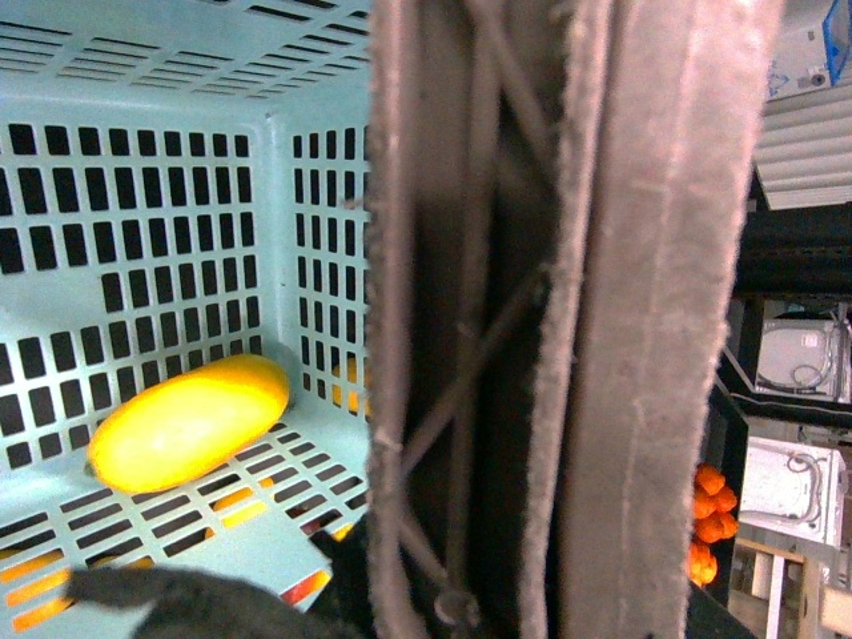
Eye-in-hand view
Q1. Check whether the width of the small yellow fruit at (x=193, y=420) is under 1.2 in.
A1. no

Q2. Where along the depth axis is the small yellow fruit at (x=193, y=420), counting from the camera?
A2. about 28 cm

